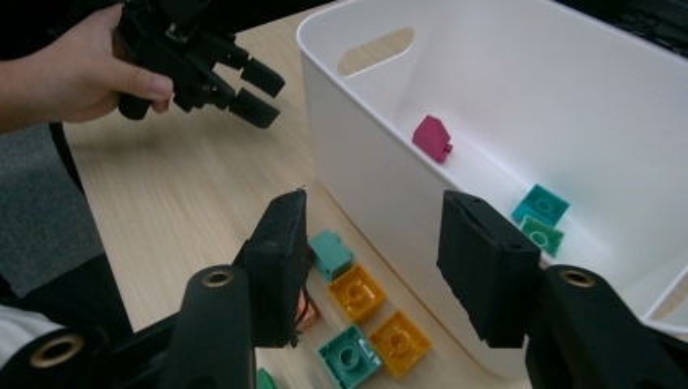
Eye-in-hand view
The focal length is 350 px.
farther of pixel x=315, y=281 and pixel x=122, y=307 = Pixel x=122, y=307
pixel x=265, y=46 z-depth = 48.3 centimeters
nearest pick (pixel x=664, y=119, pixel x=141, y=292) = Pixel x=664, y=119
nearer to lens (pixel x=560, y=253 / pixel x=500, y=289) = Pixel x=500, y=289
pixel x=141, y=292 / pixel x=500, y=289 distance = 28.3 centimeters
